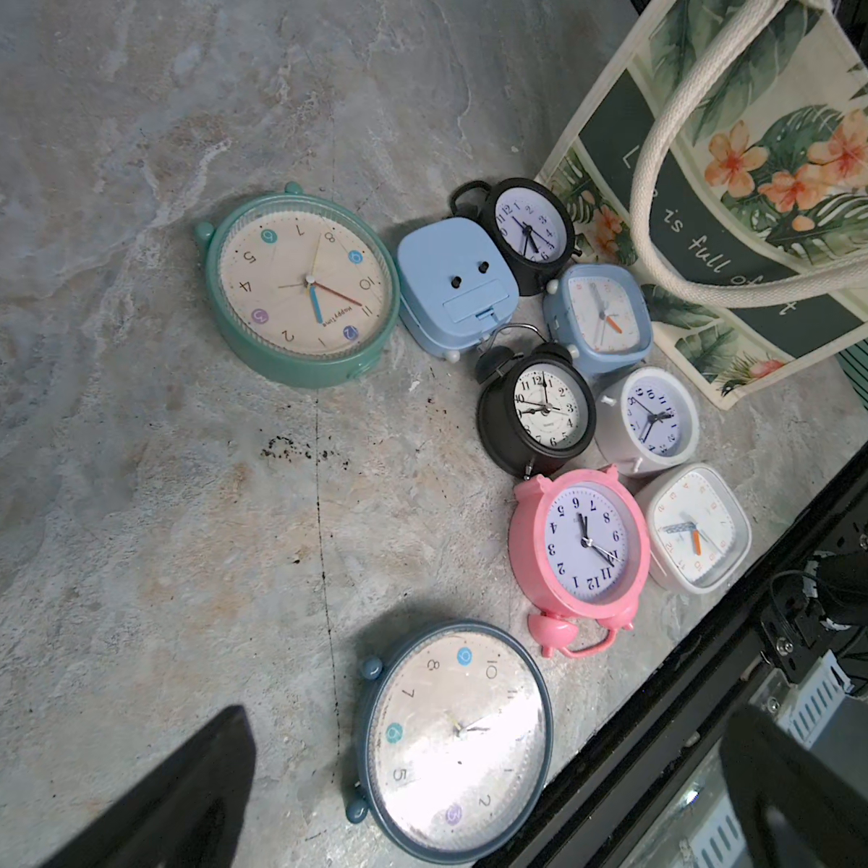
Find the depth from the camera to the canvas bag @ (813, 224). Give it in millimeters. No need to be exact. 337 millimeters
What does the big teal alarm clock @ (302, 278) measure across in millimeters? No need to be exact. 127 millimeters
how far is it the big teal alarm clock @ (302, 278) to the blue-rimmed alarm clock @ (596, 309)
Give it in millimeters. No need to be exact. 249 millimeters
